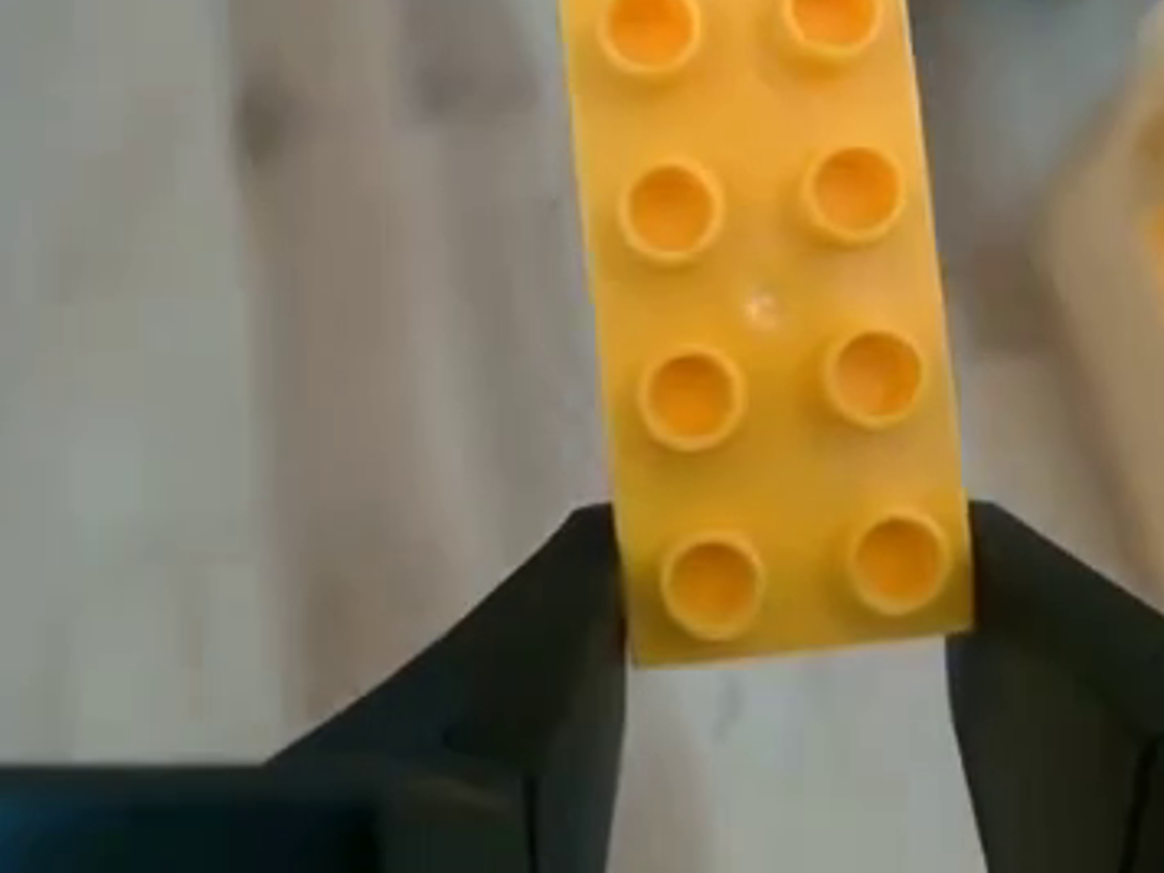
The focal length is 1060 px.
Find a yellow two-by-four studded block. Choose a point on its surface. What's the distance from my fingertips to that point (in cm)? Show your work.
Where the fingertips would meet: pixel (763, 553), depth ≈ 10.9 cm
Yellow two-by-four studded block: pixel (763, 273), depth ≈ 9.3 cm
Ahead = object depth − fingertip depth = 9.3 − 10.9 = -1.6 cm
Right of the fingertips ≈ -0.2 cm
Down from the fingertips ≈ -2.7 cm
Distance = √(ahead² + right² + down²) = √((-1.6)² + (-0.2)² + (-2.7)²) = 3.1 cm
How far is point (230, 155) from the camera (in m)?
0.256
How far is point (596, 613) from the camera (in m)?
0.081
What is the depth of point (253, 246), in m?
0.250
